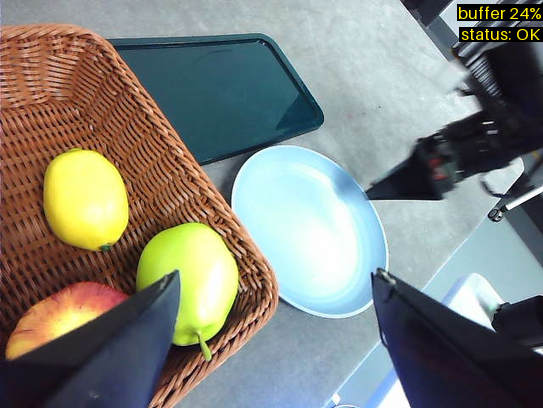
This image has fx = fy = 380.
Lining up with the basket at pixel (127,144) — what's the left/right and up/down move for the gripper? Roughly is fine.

Left: 130 millimeters and up: 3 millimeters.

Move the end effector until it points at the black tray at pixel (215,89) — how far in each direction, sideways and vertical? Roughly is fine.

Left: 74 millimeters and up: 39 millimeters.

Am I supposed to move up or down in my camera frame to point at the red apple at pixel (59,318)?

Down.

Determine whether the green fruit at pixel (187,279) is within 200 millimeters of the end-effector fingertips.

Yes.

